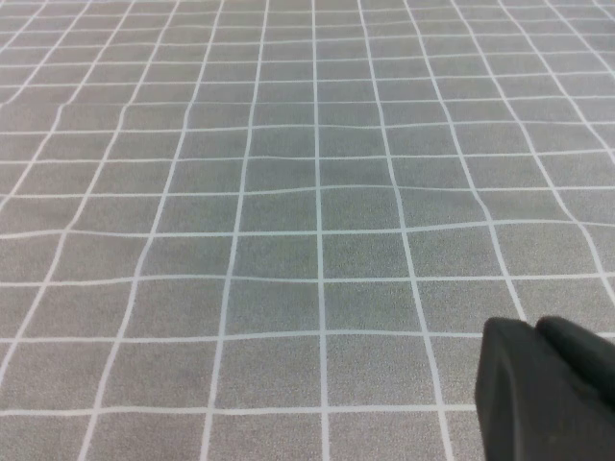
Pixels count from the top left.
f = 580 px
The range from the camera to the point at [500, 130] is 37.9 centimetres.
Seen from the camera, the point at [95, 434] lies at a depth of 24.2 centimetres.
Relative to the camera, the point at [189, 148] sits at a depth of 39.5 centimetres.
